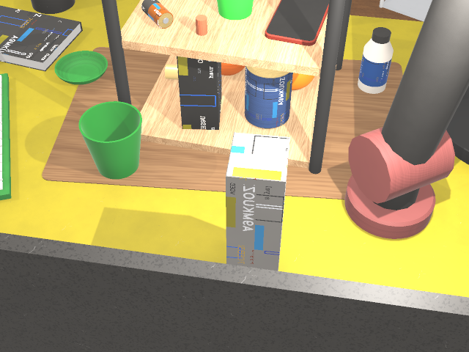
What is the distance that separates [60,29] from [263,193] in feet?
2.311

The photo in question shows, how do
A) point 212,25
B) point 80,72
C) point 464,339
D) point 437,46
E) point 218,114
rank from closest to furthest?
point 464,339 < point 437,46 < point 212,25 < point 218,114 < point 80,72

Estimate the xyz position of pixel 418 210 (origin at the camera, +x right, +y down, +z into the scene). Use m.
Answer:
(0.255, 0.047, 0.879)

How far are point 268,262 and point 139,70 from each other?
52.7 centimetres

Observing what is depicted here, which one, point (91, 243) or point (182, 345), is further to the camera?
point (91, 243)

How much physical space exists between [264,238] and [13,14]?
0.794 metres

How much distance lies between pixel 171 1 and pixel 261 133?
249 mm

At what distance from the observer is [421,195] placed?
35.36 inches

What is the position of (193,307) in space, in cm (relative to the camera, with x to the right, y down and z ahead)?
(-4.2, 13.4, 64.8)

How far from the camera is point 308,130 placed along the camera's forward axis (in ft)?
3.367

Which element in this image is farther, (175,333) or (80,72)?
(80,72)

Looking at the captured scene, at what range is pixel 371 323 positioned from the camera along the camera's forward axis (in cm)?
61.5

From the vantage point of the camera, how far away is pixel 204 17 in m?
0.889

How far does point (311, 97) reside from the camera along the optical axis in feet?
3.555

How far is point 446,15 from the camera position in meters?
0.635

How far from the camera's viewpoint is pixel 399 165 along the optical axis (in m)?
0.803

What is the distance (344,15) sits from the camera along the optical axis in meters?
1.078
